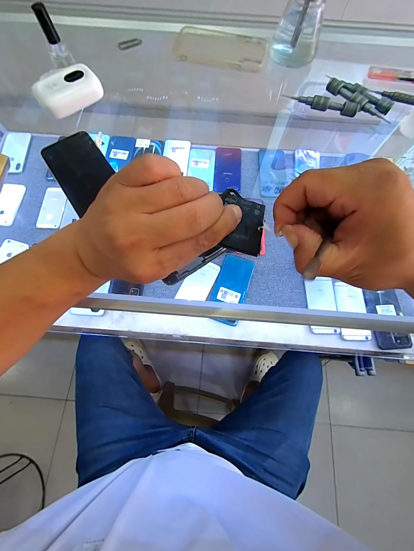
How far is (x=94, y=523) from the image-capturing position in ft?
0.772

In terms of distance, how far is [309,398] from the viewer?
57.2 cm

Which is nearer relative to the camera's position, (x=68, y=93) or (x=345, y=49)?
(x=68, y=93)

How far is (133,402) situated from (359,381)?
961 millimetres

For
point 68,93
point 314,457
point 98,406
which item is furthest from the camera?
point 314,457

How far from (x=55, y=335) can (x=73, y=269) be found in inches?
43.36

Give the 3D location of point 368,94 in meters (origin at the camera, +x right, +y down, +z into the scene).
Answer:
(0.243, -0.273, 0.350)

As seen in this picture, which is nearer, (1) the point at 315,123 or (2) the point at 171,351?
(2) the point at 171,351

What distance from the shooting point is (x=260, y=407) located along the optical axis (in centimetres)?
57.0

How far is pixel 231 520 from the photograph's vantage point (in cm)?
26.2

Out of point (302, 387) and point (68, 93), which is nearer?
point (68, 93)

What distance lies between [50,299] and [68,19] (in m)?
0.567

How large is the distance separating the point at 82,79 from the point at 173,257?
350 millimetres

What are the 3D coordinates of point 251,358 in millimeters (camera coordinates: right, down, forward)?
(208, 393, 1098)

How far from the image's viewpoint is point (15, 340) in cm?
21.0

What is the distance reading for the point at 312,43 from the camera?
36.6cm

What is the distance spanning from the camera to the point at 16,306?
194 mm

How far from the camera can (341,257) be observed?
16.0 centimetres

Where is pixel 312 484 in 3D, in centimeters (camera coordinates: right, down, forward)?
(43.2, 85.5, 95.1)

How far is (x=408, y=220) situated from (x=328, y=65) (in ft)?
4.879

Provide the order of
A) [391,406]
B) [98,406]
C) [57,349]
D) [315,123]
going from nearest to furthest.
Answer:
[98,406]
[391,406]
[57,349]
[315,123]

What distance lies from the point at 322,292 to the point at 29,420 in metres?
1.288

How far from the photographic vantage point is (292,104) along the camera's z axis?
1.380 metres
